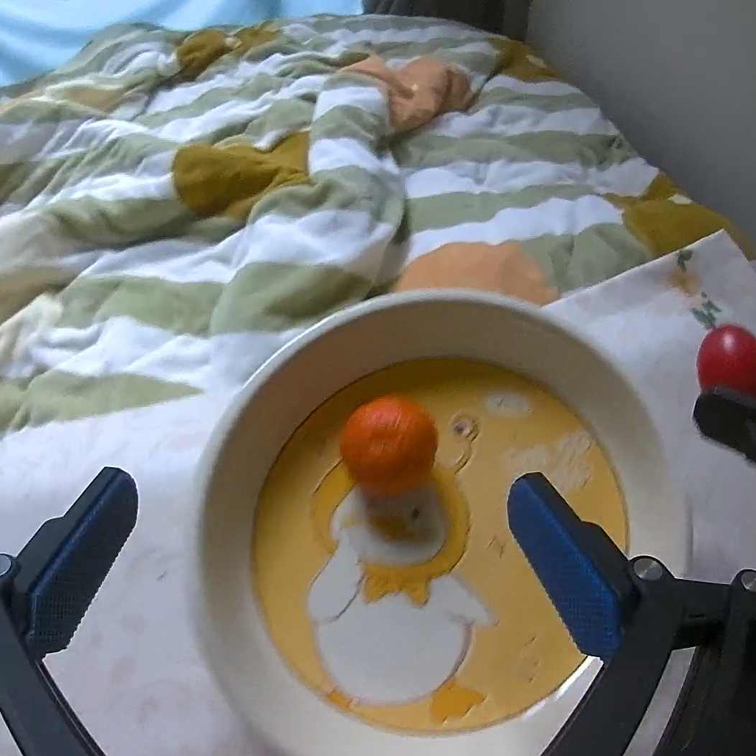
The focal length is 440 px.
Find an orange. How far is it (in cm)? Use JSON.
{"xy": [389, 440], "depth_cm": 14.7}
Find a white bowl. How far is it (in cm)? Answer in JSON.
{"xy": [265, 417], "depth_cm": 16.1}
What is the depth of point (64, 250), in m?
0.456
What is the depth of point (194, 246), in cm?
48.2
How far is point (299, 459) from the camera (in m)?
0.172
